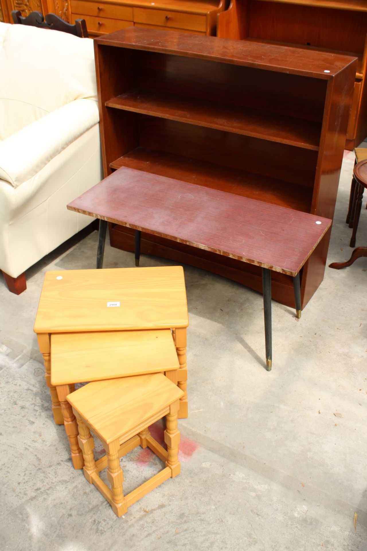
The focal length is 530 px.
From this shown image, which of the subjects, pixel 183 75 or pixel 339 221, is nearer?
pixel 183 75

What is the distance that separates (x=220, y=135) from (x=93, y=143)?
0.61 meters

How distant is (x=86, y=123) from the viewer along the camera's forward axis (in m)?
2.43

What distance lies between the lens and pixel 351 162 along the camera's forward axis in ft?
11.1

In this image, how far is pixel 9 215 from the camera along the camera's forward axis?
2221 millimetres

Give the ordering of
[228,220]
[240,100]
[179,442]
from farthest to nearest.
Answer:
[240,100] → [228,220] → [179,442]

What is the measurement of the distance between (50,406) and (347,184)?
7.26 ft

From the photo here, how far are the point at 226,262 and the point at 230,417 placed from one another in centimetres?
84

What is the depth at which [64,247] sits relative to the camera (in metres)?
2.74

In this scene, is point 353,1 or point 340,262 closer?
point 340,262

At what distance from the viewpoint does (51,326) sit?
1.64 meters

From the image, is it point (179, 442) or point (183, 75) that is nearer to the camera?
point (179, 442)

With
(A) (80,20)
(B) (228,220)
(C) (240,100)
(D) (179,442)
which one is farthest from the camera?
(A) (80,20)

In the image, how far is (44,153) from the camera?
2.25 meters

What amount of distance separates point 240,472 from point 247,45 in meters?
1.60

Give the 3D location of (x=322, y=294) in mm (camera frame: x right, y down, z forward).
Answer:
(639, 89, 2416)

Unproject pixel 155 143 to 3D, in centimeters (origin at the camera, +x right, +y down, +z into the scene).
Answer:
(-14, -67, 267)

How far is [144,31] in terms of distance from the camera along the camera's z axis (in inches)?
91.8

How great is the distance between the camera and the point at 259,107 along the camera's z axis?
2291 mm

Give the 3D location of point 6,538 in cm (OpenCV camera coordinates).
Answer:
(-51, 75, 151)

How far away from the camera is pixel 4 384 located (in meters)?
1.99

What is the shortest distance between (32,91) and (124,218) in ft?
3.71

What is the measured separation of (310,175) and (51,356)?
1.35 m
